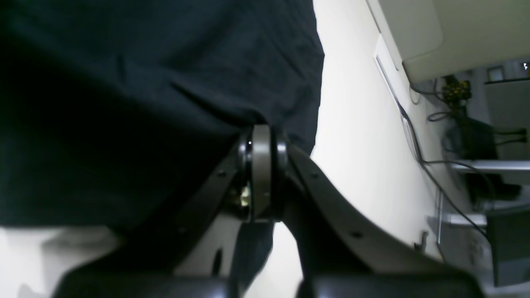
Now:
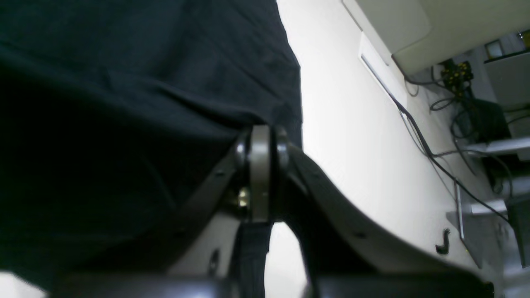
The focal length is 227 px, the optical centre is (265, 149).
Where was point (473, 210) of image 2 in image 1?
[452, 220]
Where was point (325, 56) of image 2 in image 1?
[344, 51]
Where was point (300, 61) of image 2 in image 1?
[322, 51]
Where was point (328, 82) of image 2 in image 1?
[344, 77]
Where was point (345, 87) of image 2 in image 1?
[357, 84]
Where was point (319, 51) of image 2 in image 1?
[340, 46]
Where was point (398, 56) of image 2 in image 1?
[407, 63]
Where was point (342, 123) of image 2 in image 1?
[350, 117]
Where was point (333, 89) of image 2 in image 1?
[347, 83]
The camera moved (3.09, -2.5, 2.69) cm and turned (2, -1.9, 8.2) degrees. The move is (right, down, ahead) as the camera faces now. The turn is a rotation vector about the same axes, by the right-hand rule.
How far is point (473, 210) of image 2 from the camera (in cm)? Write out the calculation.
In image 1: (452, 220)
Lens distortion: small
Corrected for the turn = (452, 220) rotated by (-2, 1.9, -8.2) degrees = (476, 202)
Shift in y = 202 - 210 = -8 px, too small to triangulate
Depth ≈ 76.3 cm
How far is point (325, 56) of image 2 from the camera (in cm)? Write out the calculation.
In image 1: (344, 51)
Lens distortion: small
Corrected for the turn = (344, 51) rotated by (-2, 1.9, -8.2) degrees = (337, 49)
Shift in x = 337 - 325 = 12 px
Pixels from centre = 337 - 265 = 72 px
Depth = (focal length * move right - pixels from centre * move ahead) / shift = (227 * 3.09 - 72 * 2.69) / 12 = (701.43 - 193.68) / 12 = 507.75 / 12 = 42.3 cm
